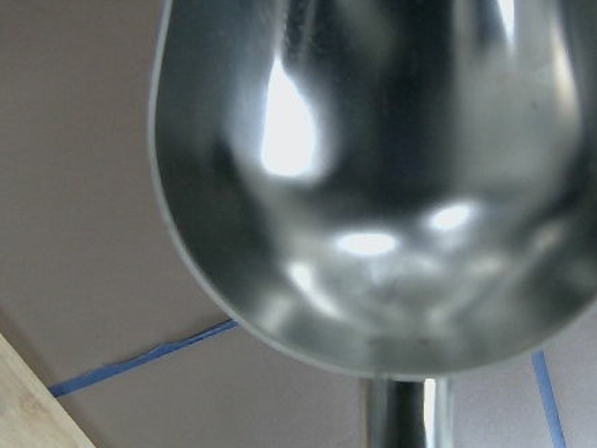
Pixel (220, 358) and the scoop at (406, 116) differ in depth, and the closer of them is the scoop at (406, 116).
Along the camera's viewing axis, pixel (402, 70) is 0.147 m out.
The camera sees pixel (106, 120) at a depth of 0.381 m.
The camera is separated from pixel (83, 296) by 0.422 m.
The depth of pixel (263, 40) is 0.153 m.
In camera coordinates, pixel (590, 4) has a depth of 0.145 m.
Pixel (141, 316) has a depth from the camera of 0.434 m.
